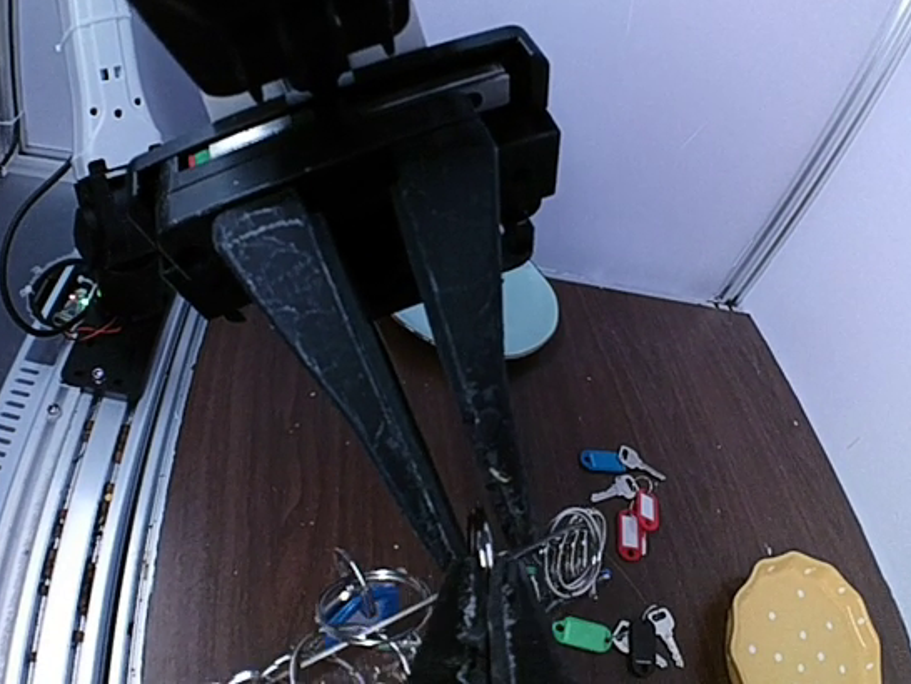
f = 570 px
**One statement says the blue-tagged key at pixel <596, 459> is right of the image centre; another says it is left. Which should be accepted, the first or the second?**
the first

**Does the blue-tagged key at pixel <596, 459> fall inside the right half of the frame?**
yes

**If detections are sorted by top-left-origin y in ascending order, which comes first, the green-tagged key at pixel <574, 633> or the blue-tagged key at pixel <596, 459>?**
the blue-tagged key

